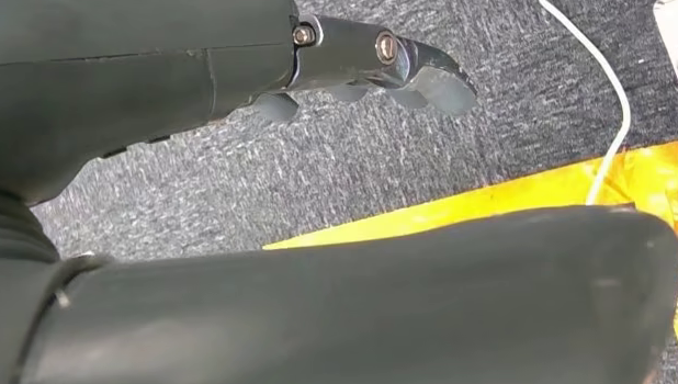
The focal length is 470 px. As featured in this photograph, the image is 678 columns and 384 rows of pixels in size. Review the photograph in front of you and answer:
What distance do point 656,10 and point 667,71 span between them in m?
0.068

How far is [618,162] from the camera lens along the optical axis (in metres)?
0.540

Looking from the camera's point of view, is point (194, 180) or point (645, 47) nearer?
point (645, 47)

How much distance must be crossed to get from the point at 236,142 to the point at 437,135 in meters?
0.330

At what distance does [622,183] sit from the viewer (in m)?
0.542

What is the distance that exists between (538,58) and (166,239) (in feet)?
2.264

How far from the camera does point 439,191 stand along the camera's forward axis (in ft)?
2.109

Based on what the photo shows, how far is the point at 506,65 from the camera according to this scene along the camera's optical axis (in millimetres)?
576

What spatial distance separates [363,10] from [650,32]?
34.0cm

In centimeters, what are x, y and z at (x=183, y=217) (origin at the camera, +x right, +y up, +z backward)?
(-28.0, -4.6, -85.2)

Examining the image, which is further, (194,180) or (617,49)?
(194,180)

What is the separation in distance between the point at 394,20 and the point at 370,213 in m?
0.271

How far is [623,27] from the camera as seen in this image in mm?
519

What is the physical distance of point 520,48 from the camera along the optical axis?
566mm

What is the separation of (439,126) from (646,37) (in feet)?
0.817

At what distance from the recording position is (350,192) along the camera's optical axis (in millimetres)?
701

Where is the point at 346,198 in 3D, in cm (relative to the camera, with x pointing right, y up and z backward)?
(1.0, -0.8, -70.5)

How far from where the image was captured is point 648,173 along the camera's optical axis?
1.742ft

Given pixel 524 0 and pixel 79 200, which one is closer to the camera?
pixel 524 0

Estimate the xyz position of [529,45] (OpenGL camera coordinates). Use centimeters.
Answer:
(22.8, 17.6, -56.1)

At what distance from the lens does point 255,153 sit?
2.493ft
